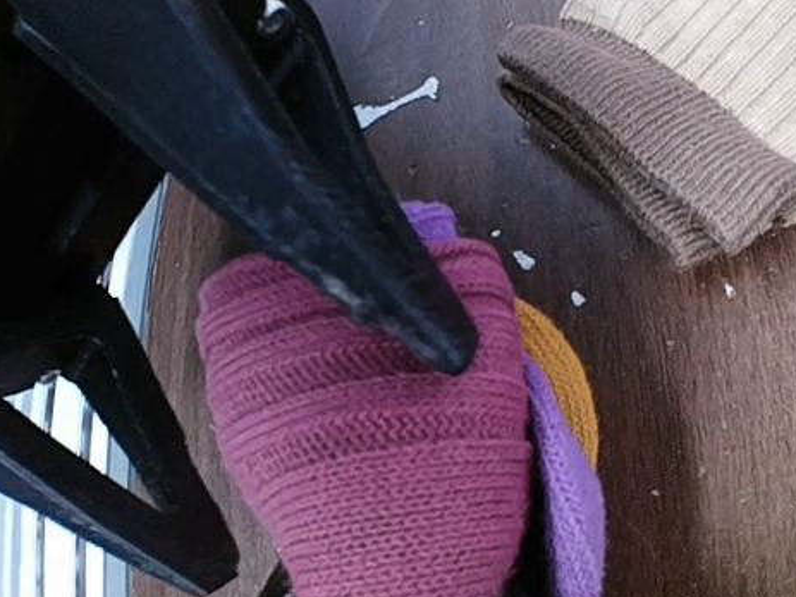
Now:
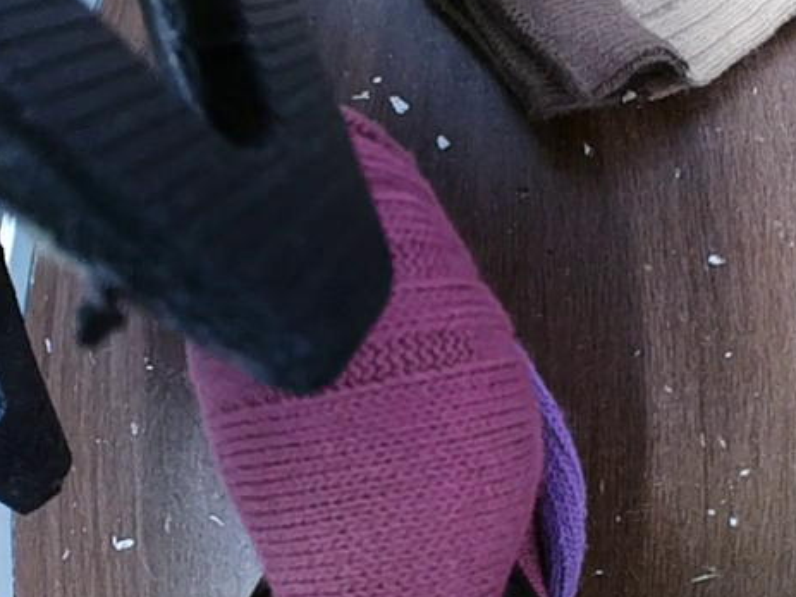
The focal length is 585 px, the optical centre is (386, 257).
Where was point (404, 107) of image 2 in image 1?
[530, 262]
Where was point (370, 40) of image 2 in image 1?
[479, 189]
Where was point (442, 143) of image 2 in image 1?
[577, 300]
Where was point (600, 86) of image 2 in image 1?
[747, 233]
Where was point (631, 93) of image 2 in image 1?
[768, 224]
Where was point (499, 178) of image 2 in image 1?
[642, 332]
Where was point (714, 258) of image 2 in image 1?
out of view
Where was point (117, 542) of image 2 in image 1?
out of view
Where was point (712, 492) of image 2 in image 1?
out of view
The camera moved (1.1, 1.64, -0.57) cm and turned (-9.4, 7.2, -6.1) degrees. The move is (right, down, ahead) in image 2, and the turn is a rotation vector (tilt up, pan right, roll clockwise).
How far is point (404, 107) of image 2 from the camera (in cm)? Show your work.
Same point in image 1: (530, 262)
Lens distortion: small
With the camera's turn undone = (530, 262) rotated by (9.4, -7.2, 6.1) degrees = (459, 178)
Disparity in y = 178 − 107 = 71 px
Pixels from centre = 178 − 257 = -79 px
Depth = (focal length × move down − pixels from centre × move ahead) ÷ disparity = (585 × 1.64 − (-79) × (-0.57)) ÷ 71 = (959.4 − 45.03) ÷ 71 = 914.37 ÷ 71 = 12.9 cm
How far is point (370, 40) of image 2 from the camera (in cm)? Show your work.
Same point in image 1: (479, 189)
Lens distortion: too large to triangulate
Estimated depth ≈ 13.0 cm
